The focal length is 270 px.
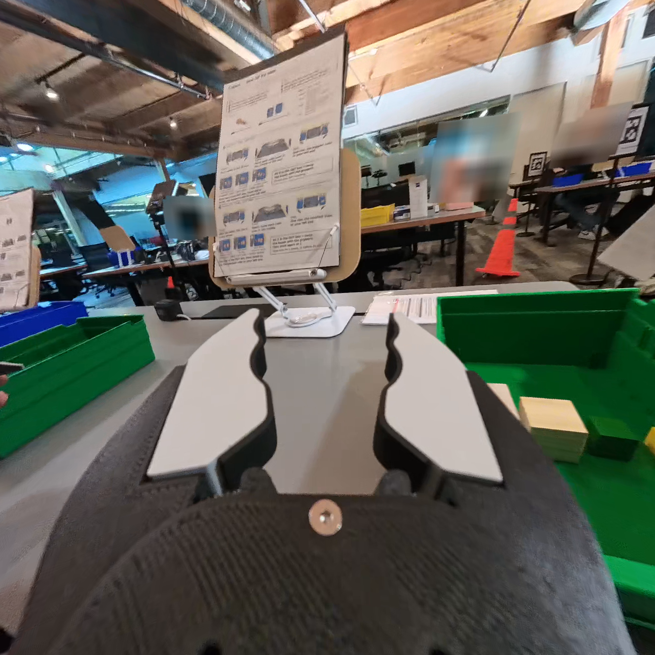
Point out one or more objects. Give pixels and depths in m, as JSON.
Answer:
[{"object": "blue bin", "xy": [42, 315], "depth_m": 0.788}, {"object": "dark green block", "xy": [609, 443], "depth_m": 0.235}, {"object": "pale wooden cube", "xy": [553, 428], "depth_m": 0.233}, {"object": "orange cone", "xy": [501, 248], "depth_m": 2.679}]

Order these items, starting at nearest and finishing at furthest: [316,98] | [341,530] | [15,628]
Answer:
[341,530]
[15,628]
[316,98]

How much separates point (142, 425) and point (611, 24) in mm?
7426

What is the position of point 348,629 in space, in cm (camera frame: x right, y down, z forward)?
(0.3, 4.2, 3.9)

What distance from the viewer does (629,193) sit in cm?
357.9

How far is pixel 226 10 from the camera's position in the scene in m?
2.541

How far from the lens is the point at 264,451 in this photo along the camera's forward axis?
7.4 cm

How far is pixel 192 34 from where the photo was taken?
3.040 meters

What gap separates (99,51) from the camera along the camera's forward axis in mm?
3271

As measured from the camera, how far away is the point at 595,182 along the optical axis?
9.717 ft

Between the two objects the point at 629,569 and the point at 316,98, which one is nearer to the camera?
the point at 629,569

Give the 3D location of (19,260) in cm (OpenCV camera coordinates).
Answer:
(-114.3, -24.8, 102.1)

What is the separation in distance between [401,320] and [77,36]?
5359mm

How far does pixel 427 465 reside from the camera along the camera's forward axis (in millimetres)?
64

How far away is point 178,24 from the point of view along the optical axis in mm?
2832

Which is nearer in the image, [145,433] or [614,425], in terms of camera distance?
[145,433]

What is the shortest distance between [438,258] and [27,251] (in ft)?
13.368

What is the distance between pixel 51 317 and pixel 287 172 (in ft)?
2.717
